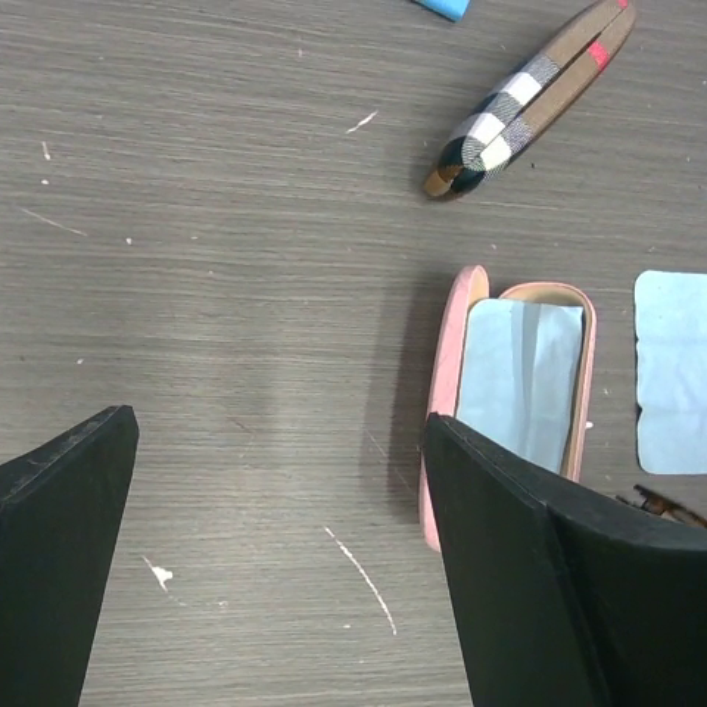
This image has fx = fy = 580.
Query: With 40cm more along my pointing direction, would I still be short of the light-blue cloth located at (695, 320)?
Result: no
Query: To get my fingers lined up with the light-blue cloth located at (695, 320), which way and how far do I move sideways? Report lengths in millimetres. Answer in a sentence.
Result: The side offset from the fingertips to the light-blue cloth located at (695, 320) works out to 282mm to the right.
